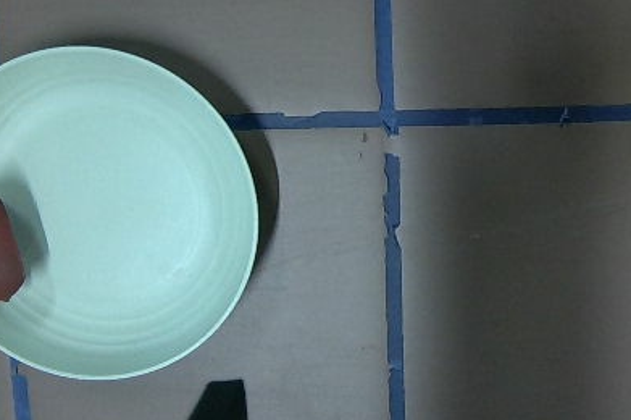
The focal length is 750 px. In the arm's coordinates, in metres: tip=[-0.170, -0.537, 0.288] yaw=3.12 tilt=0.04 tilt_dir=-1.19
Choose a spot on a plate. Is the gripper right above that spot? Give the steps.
Plate: at (117, 168)
Spot straight below the gripper: (440, 185)
Gap right in the image ≈ -0.197 m
Gap up in the image ≈ 0.014 m
Image right, in the arm's axes = (cos(yaw), sin(yaw)) = (cos(3.12), sin(3.12)) = (-1.000, 0.022)
Image up, in the arm's axes = (-sin(yaw), cos(yaw)) = (-0.022, -1.000)
Move = gap right × image right + gap up × image up = -0.197 × (-1.000, 0.022) + 0.014 × (-0.022, -1.000) = (0.197, -0.018) m
Goal = tip + move = (-0.170, -0.537) + (0.197, -0.018) = (0.027, -0.555) m
Length of the move = √(0.197² + (-0.018)²) = 0.198 m
Lined up (within 0.02 m)? 0.198 ≥ 0.02, so no
